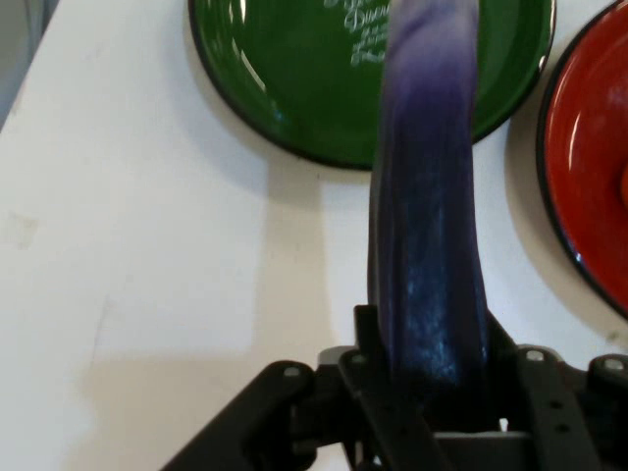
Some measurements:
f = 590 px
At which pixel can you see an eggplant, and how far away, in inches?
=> column 431, row 226, 6 in
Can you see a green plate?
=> yep
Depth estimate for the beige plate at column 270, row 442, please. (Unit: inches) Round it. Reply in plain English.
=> This image doesn't seem to have a beige plate in it.
